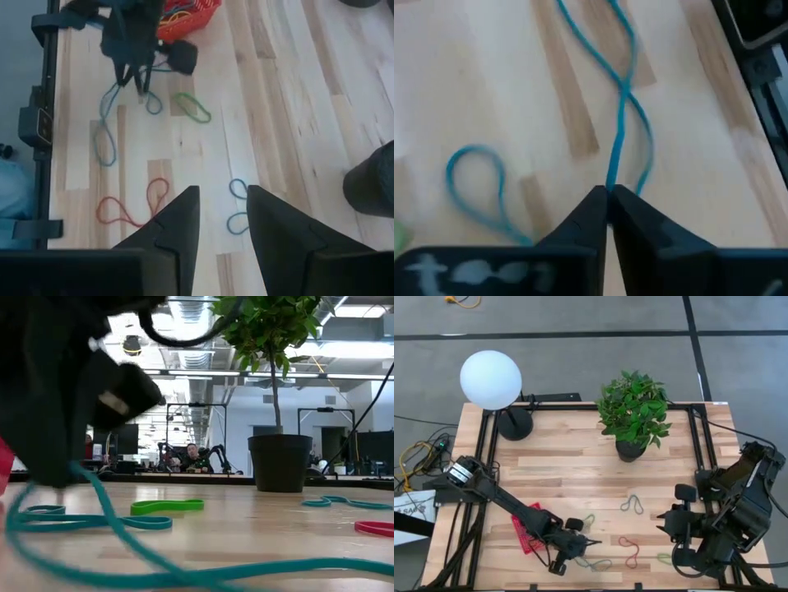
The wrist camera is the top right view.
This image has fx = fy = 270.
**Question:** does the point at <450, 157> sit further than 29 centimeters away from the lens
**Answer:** no

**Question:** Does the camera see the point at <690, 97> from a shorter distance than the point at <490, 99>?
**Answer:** no

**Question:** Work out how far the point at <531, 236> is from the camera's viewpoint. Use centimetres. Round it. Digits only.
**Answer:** 12

